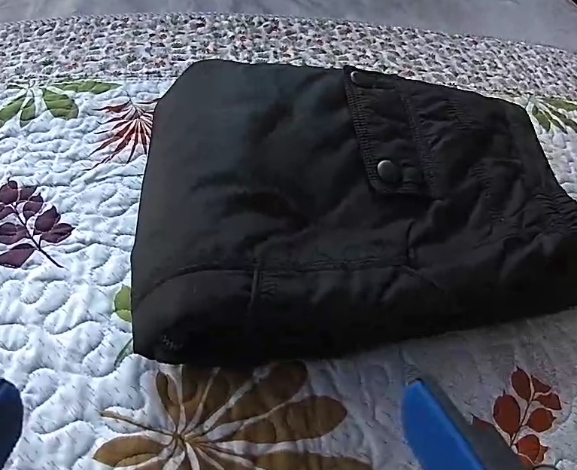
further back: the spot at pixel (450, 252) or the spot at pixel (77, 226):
The spot at pixel (77, 226)
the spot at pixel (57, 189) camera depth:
12.9 inches
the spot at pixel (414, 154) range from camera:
11.9 inches
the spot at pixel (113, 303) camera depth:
10.7 inches
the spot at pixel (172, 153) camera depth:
11.2 inches
